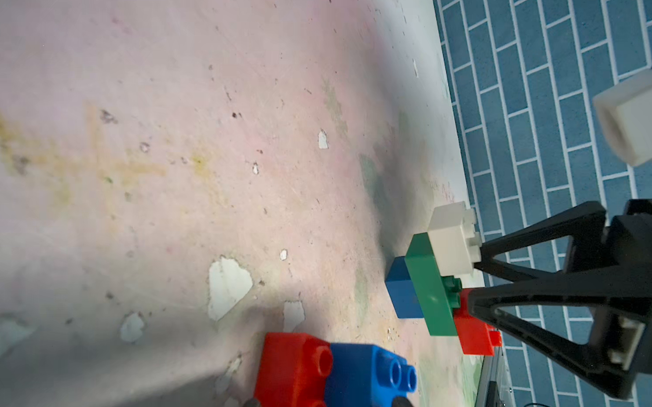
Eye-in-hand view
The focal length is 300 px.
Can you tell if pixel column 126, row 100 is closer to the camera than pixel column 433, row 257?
Yes.
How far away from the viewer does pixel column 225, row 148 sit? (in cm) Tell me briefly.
About 10.7 centimetres from the camera.
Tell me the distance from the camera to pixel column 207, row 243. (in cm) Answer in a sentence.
It's 9.3 centimetres away.
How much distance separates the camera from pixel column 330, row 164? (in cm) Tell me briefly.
16.4 centimetres from the camera.
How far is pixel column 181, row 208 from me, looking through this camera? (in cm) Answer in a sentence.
Its depth is about 8.9 centimetres.
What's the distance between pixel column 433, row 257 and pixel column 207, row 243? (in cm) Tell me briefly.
Close to 13.5 centimetres.
